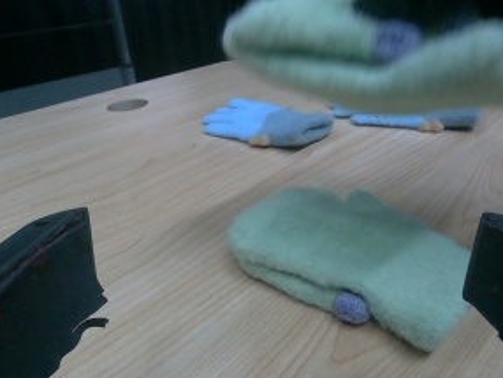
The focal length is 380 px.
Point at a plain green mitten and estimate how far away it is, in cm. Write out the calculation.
Pixel: (328, 247)
Opposite edges: (254, 206), (465, 312)
Apparent span = √((465 − 254)² + (312 − 206)²) = 236 px
Actual span ≈ 10.4 cm
Distance from the camera = focal length × actual span ÷ apparent span = 380 × 10.4 ÷ 236 = 16.7 cm
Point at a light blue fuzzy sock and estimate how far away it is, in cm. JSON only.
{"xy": [254, 122], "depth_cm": 35.5}
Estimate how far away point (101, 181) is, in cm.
29.4
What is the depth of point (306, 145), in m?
0.33
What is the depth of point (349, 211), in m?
0.20
